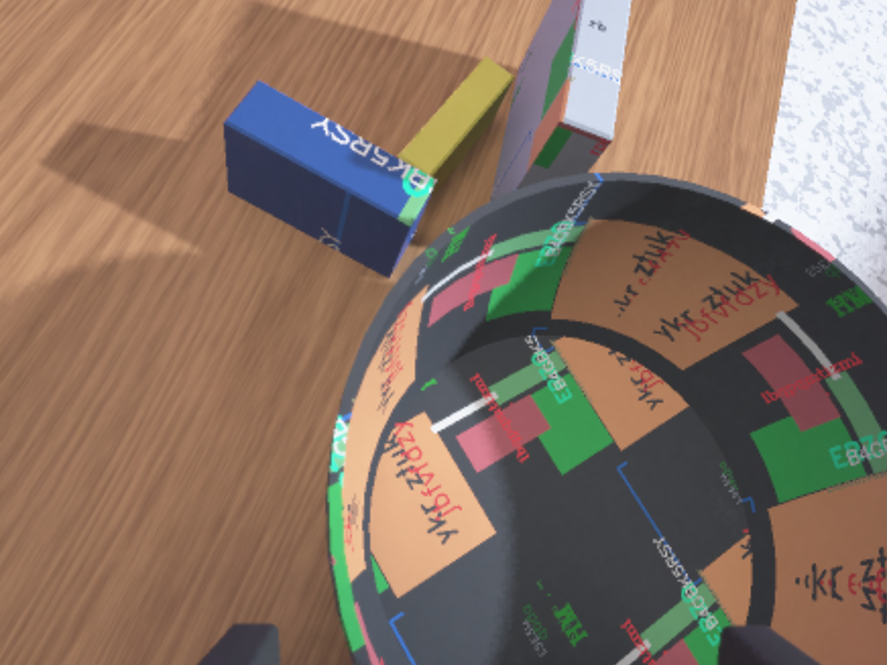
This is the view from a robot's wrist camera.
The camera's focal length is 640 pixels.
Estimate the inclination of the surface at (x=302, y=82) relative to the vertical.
About 90°.

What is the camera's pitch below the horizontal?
About 63°.

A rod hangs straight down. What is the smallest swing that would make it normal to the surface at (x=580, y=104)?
About 0°.

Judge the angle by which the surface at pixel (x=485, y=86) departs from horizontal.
About 1°.

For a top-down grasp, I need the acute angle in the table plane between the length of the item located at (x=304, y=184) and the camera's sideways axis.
About 24°.

